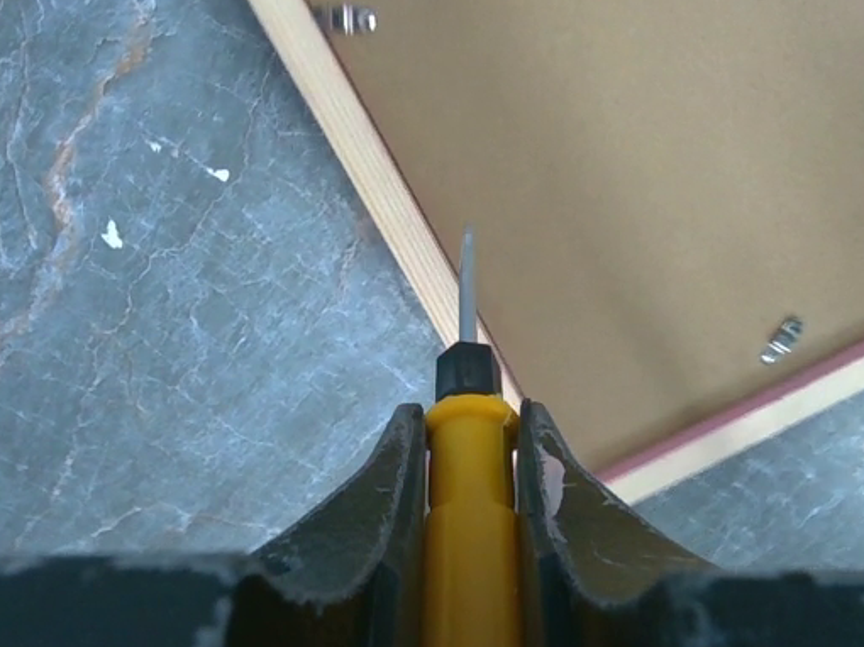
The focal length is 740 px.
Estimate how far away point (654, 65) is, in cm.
26.7
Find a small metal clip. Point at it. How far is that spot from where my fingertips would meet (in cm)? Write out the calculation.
Where the fingertips would meet: at (474, 417), depth ≈ 14.9 cm
Small metal clip: at (788, 331), depth ≈ 31.0 cm
Forward = object depth − fingertip depth = 31.0 − 14.9 = 16.1 cm
Right of the fingertips ≈ 13.1 cm
Down from the fingertips ≈ -1.6 cm
Total distance = √(forward² + right² + down²) = √(16.1² + 13.1² + (-1.6)²) = 20.8 cm
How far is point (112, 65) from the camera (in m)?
0.255
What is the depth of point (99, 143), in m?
0.263
